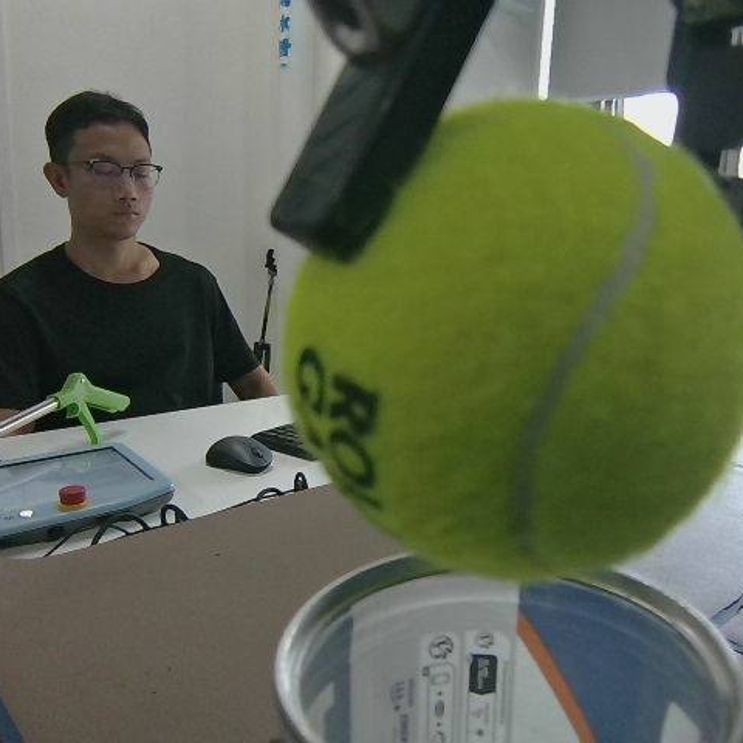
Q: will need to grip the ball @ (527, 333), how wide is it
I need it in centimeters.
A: 6.4 centimeters.
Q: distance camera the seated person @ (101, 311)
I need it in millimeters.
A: 1387 millimeters.
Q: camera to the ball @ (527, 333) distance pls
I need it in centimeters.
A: 8.2 centimeters.
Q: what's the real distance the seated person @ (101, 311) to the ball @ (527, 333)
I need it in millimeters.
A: 1470 millimeters.
